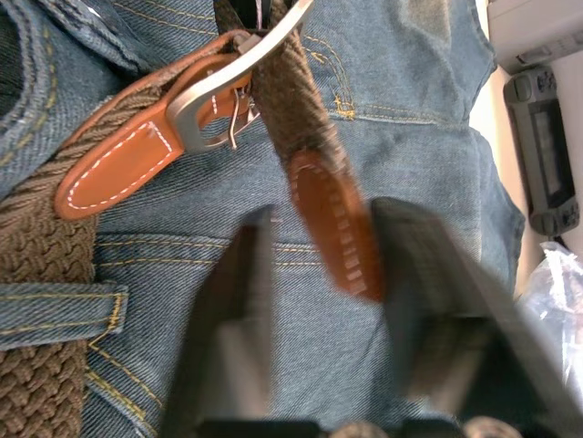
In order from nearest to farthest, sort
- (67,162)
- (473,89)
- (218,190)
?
(67,162), (218,190), (473,89)

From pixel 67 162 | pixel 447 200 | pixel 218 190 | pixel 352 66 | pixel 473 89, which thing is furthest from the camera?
pixel 473 89

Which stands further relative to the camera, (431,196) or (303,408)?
(431,196)

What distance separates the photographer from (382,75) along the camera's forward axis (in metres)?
0.253

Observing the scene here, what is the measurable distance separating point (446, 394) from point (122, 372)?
0.100m

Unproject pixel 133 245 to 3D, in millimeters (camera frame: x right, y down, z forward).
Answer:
(-56, 10, 124)

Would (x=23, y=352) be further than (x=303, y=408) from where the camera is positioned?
No

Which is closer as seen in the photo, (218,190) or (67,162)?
(67,162)

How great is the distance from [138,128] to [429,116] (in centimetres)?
25.4

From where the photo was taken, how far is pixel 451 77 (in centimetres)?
30.9

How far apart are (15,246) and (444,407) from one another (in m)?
0.096

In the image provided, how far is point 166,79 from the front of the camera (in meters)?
0.083

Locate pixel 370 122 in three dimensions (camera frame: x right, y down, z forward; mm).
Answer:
(50, -61, 233)

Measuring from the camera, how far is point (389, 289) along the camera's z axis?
0.251ft

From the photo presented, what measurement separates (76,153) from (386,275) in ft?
0.243

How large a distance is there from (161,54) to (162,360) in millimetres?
114

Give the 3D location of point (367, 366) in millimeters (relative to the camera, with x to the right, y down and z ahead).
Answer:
(43, 87, 206)

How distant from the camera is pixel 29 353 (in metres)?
0.085

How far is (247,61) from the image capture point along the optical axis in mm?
86

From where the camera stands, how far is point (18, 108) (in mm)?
82

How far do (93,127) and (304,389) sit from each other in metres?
0.150

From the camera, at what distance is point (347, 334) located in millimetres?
197

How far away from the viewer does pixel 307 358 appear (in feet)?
0.581
